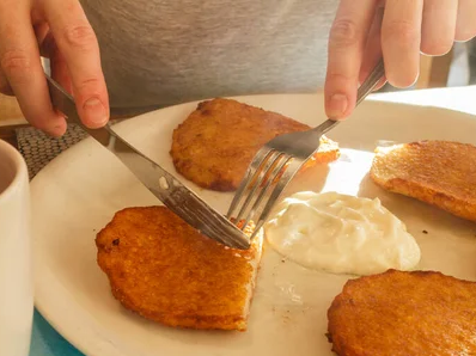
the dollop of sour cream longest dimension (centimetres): 7.6
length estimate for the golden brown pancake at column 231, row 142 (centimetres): 9.4
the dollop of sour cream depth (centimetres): 47.4
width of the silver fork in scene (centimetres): 2.2
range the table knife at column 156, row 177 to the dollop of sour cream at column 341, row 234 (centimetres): 9.6
